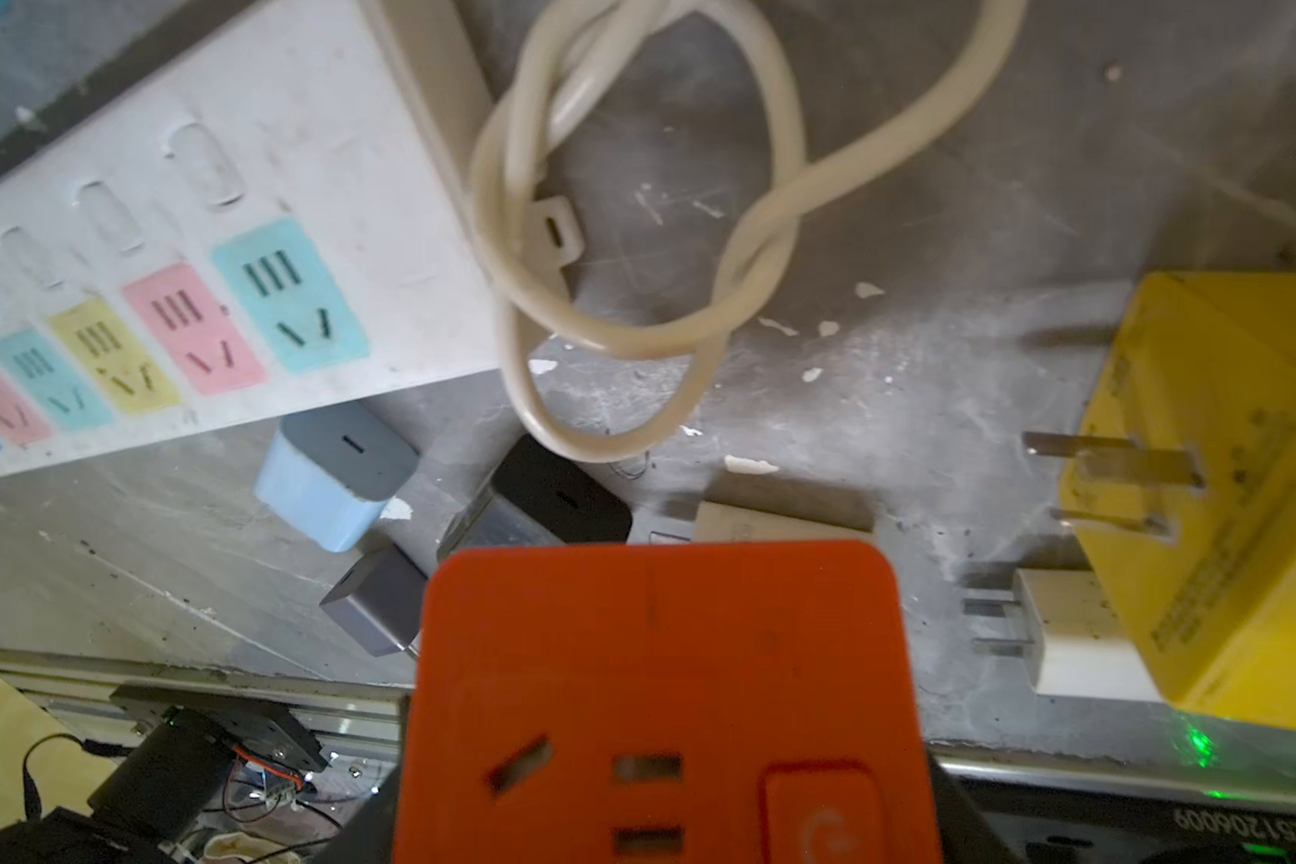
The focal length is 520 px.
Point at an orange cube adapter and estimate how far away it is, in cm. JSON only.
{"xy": [667, 702], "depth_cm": 5.9}
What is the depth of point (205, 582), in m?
0.299
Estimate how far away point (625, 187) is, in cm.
12.8
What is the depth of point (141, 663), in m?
0.399
